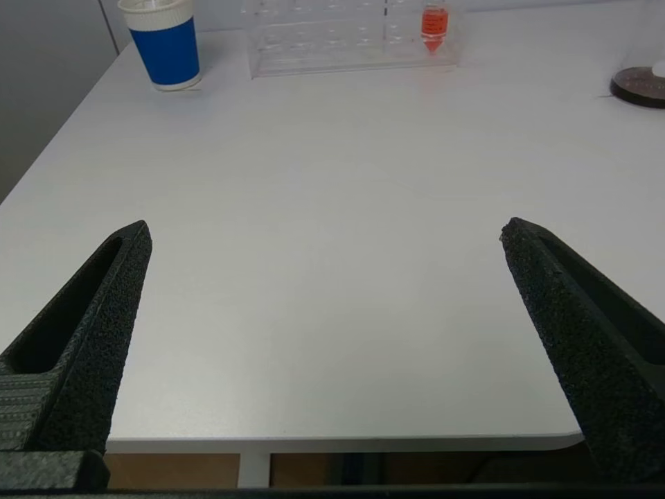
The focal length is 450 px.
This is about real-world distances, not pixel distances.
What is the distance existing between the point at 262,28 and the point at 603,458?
20.01 inches

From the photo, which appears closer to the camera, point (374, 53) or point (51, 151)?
point (51, 151)

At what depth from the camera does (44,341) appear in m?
0.078

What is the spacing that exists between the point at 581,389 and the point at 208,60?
57.4 centimetres

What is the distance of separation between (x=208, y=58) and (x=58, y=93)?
37.2 cm

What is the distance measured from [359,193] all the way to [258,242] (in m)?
0.092

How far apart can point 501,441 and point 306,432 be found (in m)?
0.096

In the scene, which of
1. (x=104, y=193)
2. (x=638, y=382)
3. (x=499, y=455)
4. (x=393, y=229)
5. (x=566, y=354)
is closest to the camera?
(x=638, y=382)

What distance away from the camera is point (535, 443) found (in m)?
0.227

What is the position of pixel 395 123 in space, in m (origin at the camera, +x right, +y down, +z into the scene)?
(0.059, -0.119, 0.429)

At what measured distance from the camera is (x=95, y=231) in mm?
336

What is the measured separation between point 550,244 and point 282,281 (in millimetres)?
205

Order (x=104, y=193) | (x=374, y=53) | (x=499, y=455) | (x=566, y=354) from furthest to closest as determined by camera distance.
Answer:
(x=374, y=53)
(x=104, y=193)
(x=499, y=455)
(x=566, y=354)

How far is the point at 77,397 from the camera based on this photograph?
0.073 m

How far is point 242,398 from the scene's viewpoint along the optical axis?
0.239 meters

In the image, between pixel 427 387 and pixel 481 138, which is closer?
pixel 427 387

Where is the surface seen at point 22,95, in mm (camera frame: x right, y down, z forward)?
(-547, -272, 739)

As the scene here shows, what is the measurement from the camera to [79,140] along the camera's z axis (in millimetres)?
434

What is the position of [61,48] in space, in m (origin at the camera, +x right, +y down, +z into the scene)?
(-0.439, -0.326, 0.682)

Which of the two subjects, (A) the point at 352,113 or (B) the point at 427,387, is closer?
(B) the point at 427,387

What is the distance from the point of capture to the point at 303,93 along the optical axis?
0.478m

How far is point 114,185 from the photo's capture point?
1.236 ft

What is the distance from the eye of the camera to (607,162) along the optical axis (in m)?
0.375
